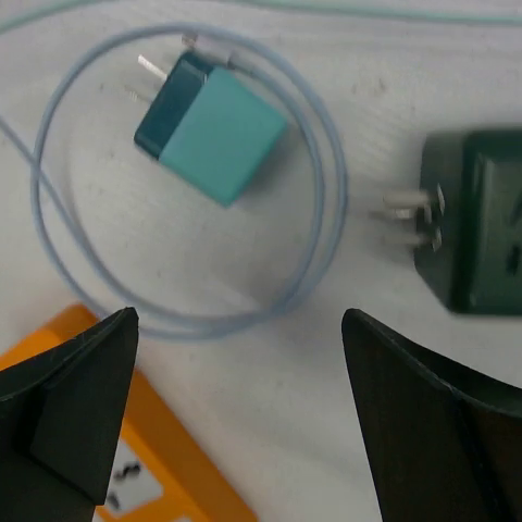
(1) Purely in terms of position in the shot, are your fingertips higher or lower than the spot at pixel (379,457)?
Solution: higher
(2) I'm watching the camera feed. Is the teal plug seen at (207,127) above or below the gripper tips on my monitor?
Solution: above
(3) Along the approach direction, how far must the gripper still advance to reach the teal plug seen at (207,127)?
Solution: approximately 5.4 cm
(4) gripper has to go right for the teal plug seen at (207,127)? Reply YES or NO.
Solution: NO
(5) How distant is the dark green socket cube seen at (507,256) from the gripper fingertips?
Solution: approximately 8.4 cm
